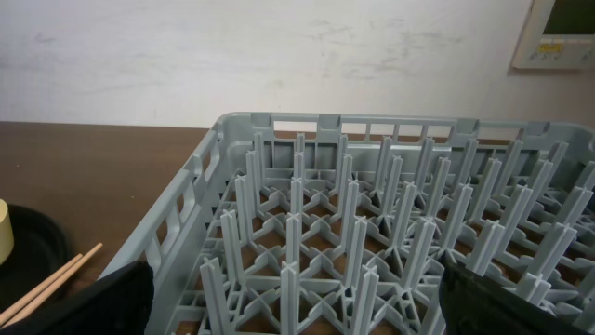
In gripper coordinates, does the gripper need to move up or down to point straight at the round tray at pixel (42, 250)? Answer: down
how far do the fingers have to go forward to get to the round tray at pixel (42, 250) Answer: 18.1cm
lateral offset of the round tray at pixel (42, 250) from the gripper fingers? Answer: 27.3cm to the left
